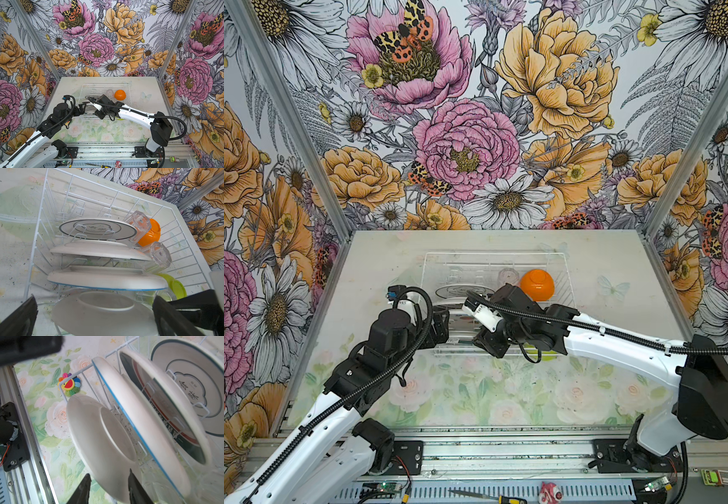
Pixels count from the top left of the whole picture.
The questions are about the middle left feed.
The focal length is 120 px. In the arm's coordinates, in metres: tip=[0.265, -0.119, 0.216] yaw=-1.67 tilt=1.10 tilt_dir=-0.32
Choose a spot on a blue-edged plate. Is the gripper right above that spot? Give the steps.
Blue-edged plate: at (105, 279)
Where the gripper would land: (55, 316)
Gap right in the image ≈ 0.023 m
Gap up in the image ≈ 0.027 m
Image right, in the arm's axes = (cos(yaw), sin(yaw)) = (cos(-1.67), sin(-1.67)) = (-0.099, -0.995)
Image up, in the arm's axes = (-sin(yaw), cos(yaw)) = (0.995, -0.099)
Move = gap right × image right + gap up × image up = 0.023 × (-0.099, -0.995) + 0.027 × (0.995, -0.099) = (0.025, -0.026) m
Target = tip + move = (0.265, -0.119) + (0.025, -0.026) = (0.290, -0.145) m
Distance to move = √(0.025² + (-0.026)²) = 0.036 m
Lined up (within 0.02 m)? 0.036 ≥ 0.02, so no
